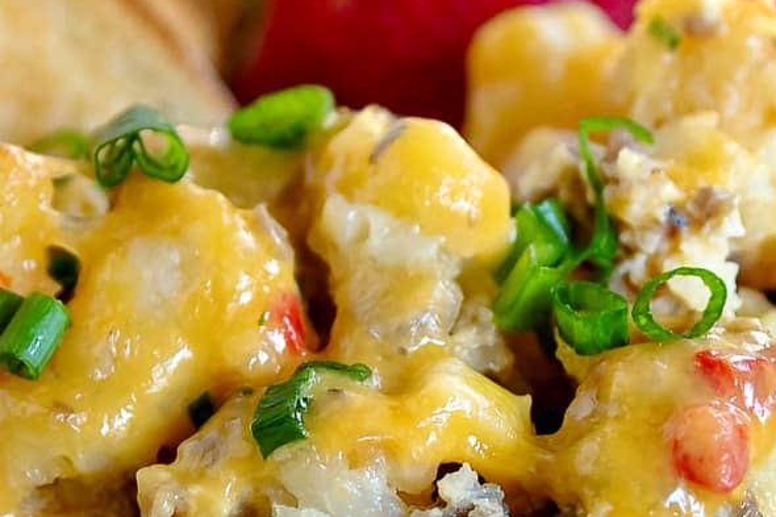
So how long's the sliced green onion at [593, 182]? It measures roughly 1.3 centimeters.
Say the depth of the sliced green onion at [593, 182]. About 22.9 centimeters.
